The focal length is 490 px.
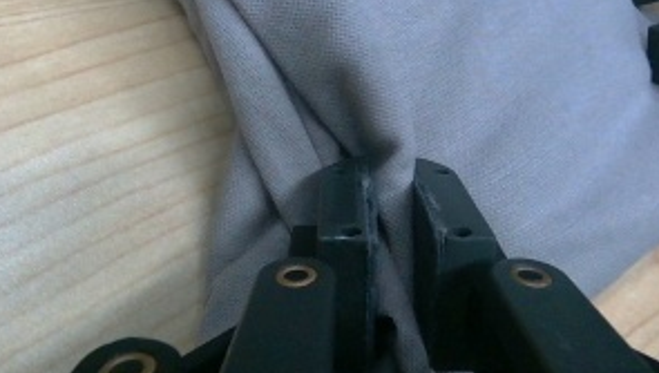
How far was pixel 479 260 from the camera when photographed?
0.07 metres

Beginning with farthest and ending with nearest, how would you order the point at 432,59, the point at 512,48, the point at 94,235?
1. the point at 512,48
2. the point at 432,59
3. the point at 94,235

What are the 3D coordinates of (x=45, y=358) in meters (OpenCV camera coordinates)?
(-0.050, 0.030, 0.086)

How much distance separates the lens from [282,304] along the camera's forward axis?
0.07 metres

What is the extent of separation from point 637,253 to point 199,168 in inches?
4.94

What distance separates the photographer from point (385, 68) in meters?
0.10

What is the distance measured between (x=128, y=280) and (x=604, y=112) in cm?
15.1

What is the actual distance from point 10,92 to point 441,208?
0.09 metres

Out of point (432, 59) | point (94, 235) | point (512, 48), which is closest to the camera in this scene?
point (94, 235)

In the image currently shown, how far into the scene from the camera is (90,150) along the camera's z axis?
0.10 metres

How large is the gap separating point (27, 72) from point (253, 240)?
66 mm

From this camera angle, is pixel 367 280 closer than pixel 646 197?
Yes

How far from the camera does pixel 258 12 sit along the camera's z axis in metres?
0.10

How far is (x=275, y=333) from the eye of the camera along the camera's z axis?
2.41 inches

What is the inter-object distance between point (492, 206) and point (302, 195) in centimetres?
4.7

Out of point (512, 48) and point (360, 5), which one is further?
point (512, 48)

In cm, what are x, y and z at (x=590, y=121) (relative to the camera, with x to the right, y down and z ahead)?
(8.3, -2.1, 15.2)

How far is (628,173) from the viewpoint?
149 millimetres

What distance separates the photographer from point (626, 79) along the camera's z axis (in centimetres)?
17.0

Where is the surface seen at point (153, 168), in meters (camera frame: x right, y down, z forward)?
(-0.039, -0.004, 0.108)

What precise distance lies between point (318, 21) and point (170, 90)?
4.5 cm

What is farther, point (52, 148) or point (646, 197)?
point (646, 197)

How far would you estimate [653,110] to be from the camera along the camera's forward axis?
0.17m
